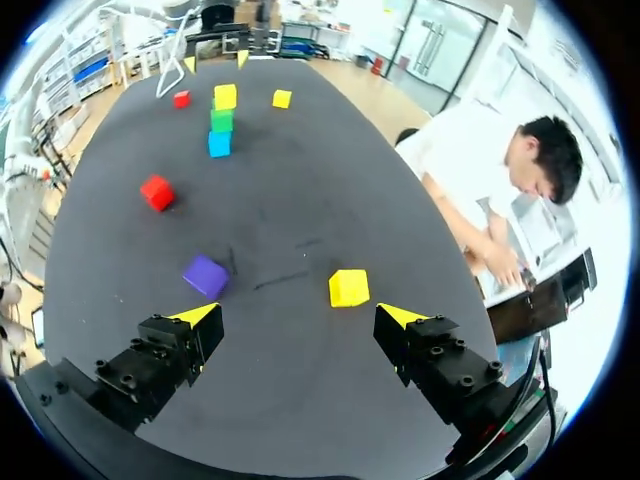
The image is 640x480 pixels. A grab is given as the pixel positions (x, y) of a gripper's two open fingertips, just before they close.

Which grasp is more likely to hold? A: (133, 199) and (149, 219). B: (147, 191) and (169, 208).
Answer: B

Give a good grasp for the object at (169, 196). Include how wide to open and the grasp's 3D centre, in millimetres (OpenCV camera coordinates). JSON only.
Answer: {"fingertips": [[136, 205], [185, 190]], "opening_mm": 75, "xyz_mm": [-187, -44, 221]}

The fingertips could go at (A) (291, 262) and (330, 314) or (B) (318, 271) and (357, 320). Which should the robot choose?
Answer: B

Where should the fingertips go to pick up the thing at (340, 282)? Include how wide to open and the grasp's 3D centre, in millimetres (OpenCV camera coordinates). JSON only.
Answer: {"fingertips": [[332, 259], [348, 326]], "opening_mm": 74, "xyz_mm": [35, 61, 209]}

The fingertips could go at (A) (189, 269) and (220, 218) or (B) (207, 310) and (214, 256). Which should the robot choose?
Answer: B

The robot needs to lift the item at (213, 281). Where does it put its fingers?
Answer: [[197, 305], [222, 260]]

